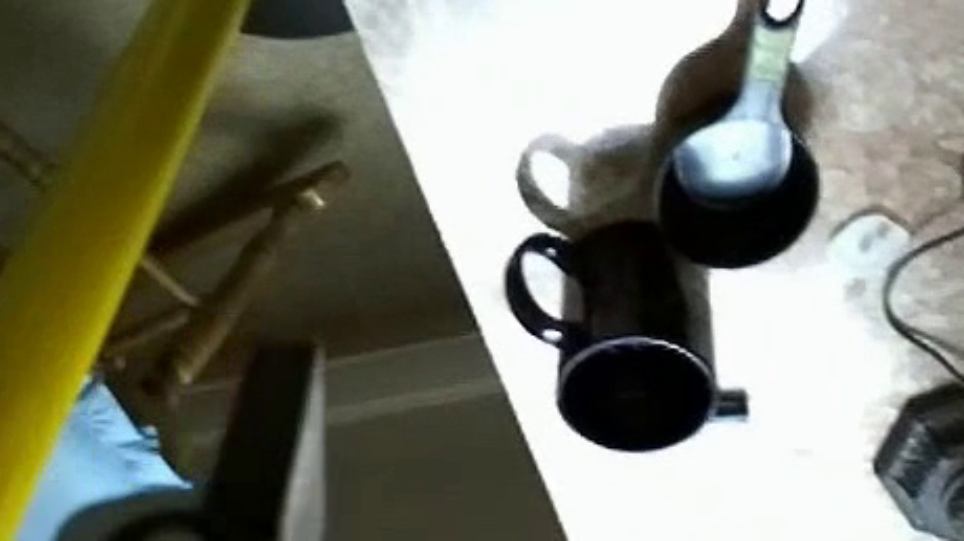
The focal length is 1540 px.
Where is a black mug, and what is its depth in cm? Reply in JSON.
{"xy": [638, 374], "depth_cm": 79.6}
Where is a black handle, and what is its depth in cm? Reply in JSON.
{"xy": [543, 244], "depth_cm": 81.0}
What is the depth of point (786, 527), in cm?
95.7
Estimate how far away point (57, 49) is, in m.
1.45
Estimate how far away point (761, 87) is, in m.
0.72
